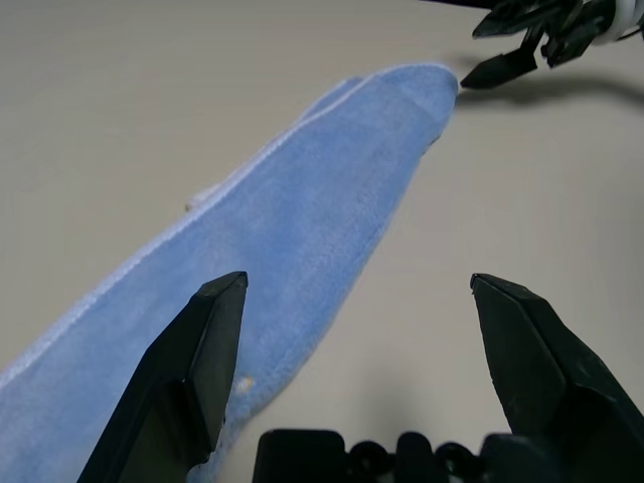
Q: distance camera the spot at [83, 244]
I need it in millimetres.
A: 215mm
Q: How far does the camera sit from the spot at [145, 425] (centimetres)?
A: 6.4cm
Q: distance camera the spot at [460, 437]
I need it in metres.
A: 0.152m
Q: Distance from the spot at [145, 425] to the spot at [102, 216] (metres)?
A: 0.200m
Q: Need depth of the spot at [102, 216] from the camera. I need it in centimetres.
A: 23.1cm
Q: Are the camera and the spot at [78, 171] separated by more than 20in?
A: no
